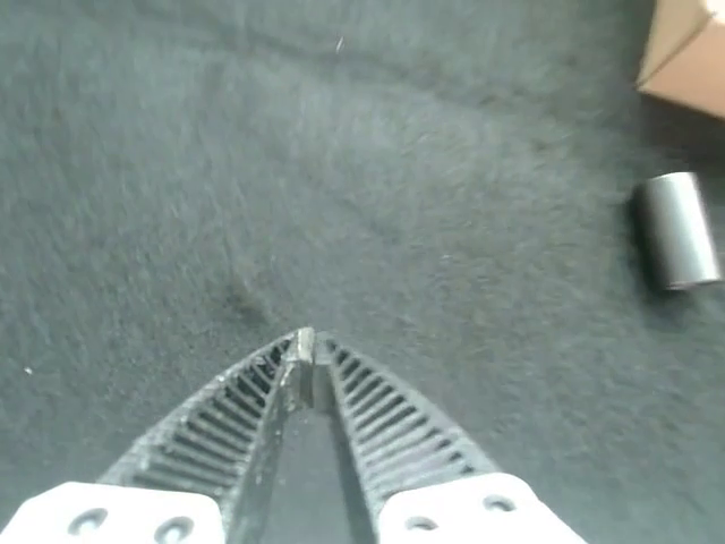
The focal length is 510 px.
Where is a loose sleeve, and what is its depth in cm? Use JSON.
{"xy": [679, 230], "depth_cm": 15.2}
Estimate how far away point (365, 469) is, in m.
0.084
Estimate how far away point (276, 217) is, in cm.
15.8
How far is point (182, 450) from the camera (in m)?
0.085
